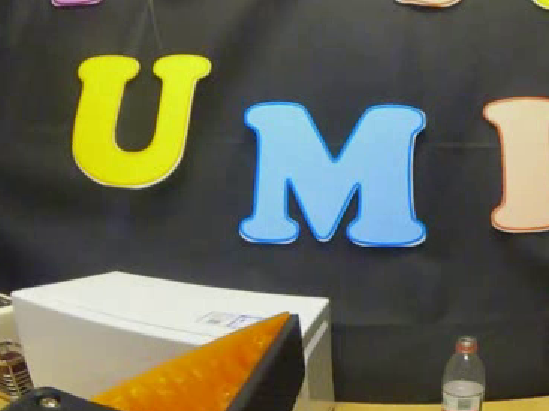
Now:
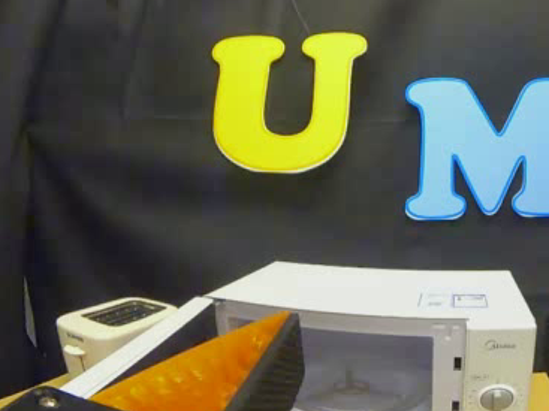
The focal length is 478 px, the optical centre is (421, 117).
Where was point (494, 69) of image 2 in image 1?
[335, 94]
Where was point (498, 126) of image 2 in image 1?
[334, 152]
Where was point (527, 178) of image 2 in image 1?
[362, 206]
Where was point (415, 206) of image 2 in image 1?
[249, 228]
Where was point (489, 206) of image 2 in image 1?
[323, 233]
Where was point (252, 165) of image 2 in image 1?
[101, 179]
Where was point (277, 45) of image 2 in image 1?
[133, 65]
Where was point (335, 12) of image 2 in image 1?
[190, 34]
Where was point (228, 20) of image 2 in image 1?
[96, 39]
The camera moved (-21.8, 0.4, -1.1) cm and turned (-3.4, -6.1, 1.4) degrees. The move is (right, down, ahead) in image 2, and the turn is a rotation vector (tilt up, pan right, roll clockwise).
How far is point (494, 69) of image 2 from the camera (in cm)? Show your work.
Same point in image 1: (335, 94)
Lens distortion: too large to triangulate
Estimated depth: about 93.5 cm
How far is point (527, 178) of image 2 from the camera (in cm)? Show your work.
Same point in image 1: (362, 206)
Lens distortion: too large to triangulate
Estimated depth: about 88.8 cm
